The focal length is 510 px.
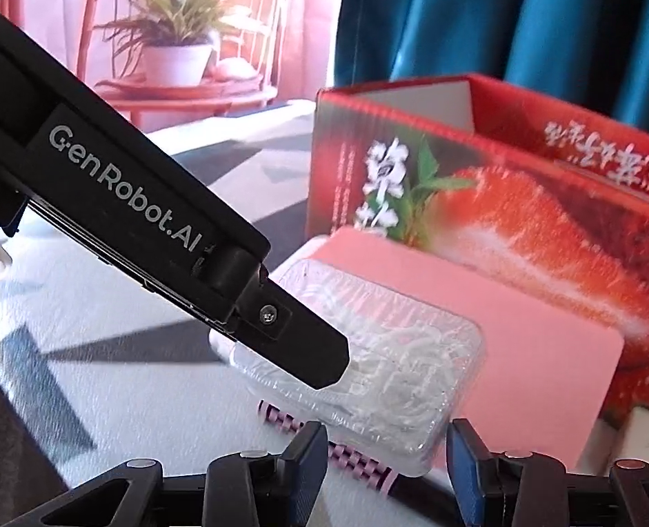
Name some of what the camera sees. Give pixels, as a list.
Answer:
- pink-checked tube [336, 452]

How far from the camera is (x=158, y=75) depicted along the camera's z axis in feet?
3.178

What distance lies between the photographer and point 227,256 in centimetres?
9.7

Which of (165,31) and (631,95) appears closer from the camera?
(631,95)

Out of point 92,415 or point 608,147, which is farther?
point 608,147

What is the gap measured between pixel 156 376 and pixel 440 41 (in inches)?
20.77

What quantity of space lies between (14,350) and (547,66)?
0.594m

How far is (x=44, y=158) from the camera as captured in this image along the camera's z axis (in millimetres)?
79

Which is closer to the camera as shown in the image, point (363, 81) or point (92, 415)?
point (92, 415)

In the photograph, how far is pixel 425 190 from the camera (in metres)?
0.289

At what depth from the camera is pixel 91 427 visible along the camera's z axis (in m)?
0.236

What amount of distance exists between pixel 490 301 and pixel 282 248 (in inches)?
7.38

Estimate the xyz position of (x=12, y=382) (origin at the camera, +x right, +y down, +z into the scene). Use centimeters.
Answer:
(-18.6, 6.4, 25.7)

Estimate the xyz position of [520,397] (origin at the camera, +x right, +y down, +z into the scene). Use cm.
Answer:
(8.6, 5.9, 21.1)

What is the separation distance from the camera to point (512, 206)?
257 mm

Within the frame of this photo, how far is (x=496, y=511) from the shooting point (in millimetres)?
89

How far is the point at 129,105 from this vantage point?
981 millimetres

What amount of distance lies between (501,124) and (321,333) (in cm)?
39.6
